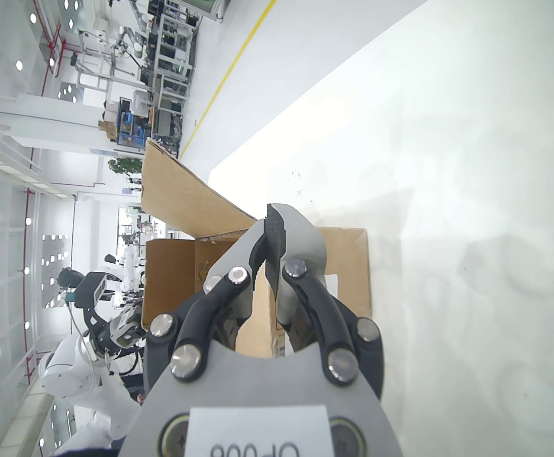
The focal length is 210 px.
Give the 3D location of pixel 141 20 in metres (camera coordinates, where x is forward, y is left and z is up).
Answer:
(3.496, 2.405, 3.695)

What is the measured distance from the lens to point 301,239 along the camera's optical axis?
95 millimetres

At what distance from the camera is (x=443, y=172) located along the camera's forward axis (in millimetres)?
197

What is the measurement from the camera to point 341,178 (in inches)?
12.15

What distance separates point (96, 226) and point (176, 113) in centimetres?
402.1

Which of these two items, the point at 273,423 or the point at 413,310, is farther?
the point at 413,310

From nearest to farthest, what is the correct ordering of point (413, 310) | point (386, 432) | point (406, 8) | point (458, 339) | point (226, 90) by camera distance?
point (386, 432) → point (458, 339) → point (413, 310) → point (406, 8) → point (226, 90)

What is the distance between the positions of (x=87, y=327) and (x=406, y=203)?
540mm

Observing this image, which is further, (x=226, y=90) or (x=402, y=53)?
(x=226, y=90)

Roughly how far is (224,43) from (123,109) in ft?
11.121

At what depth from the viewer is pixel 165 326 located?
0.067m

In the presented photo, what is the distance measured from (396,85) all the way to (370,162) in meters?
0.093

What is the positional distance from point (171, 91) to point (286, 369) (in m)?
5.256

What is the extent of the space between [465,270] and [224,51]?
335.8cm

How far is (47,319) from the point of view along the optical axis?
15.989 ft

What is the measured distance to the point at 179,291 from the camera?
422 mm

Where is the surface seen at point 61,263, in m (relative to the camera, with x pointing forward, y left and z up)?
(5.311, 5.711, -1.176)

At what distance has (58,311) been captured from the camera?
502.4 cm

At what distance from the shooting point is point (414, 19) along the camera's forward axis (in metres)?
0.212

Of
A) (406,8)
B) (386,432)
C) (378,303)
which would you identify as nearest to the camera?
(386,432)

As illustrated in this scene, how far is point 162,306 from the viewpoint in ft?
1.334

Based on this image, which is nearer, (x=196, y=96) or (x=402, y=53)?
(x=402, y=53)

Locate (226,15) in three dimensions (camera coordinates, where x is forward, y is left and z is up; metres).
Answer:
(2.557, 0.595, 2.696)
